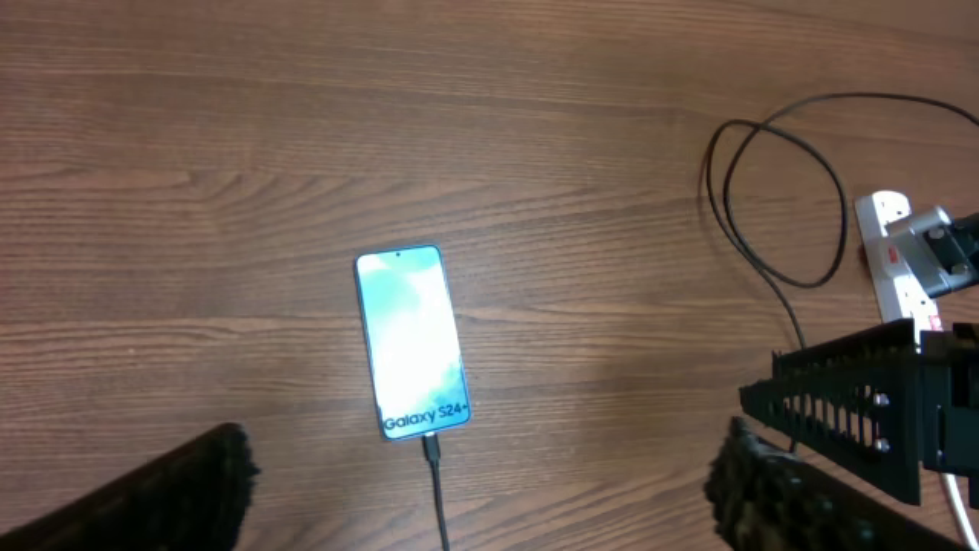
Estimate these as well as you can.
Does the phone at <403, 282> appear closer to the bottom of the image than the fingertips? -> No.
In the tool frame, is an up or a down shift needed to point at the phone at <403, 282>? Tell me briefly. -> Move the gripper down.
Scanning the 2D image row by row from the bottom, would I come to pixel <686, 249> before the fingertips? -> No.
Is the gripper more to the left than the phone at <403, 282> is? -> no
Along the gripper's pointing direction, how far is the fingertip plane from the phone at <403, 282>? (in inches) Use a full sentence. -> The forward offset of the phone at <403, 282> from the gripper's fingertips along the gripper's pointing direction is 12.3 in.
